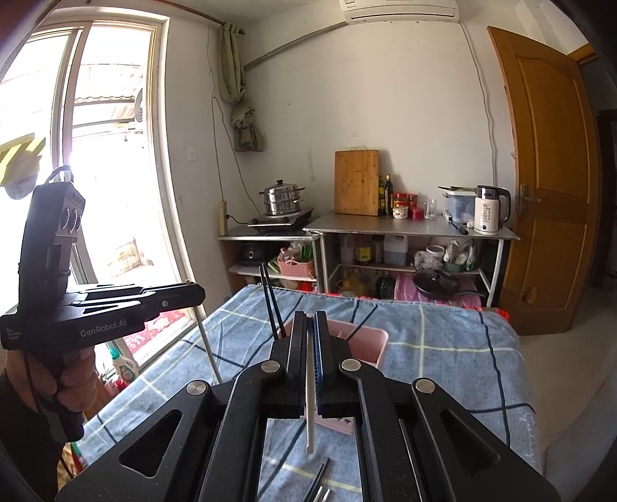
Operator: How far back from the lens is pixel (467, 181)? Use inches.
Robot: 48.2 in
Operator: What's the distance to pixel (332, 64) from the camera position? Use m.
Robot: 1.257 m
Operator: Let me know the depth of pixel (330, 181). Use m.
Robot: 1.616 m
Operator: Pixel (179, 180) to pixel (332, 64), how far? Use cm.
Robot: 131.7 cm
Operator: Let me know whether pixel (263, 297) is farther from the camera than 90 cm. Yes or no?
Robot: no
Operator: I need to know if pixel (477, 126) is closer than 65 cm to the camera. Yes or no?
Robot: no
